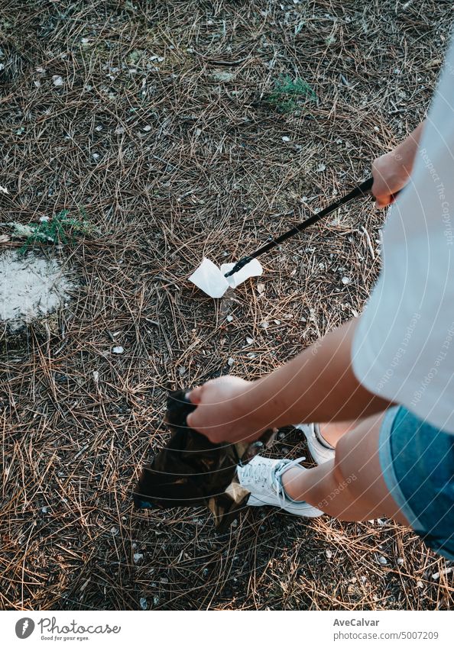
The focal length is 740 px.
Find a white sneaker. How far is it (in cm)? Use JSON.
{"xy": [272, 485], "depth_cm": 202.3}
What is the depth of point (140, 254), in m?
2.303
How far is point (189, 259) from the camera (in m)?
2.315
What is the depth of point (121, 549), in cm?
200.4
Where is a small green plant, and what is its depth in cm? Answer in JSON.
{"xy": [53, 230], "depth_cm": 229.0}
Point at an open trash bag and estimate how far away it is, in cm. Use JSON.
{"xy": [196, 469], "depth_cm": 204.9}
